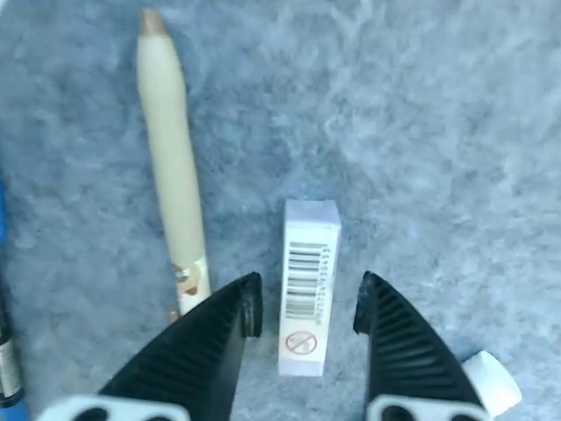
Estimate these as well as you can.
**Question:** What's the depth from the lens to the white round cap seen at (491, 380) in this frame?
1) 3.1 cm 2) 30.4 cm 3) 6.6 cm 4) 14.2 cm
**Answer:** 4

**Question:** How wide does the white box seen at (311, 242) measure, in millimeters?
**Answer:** 15 mm.

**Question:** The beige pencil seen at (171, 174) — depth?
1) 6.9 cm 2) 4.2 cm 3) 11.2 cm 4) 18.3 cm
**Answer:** 3

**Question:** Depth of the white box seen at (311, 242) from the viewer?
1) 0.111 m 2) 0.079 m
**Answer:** 1

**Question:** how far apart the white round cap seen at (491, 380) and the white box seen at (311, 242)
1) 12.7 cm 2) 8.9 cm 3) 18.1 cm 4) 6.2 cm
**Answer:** 2

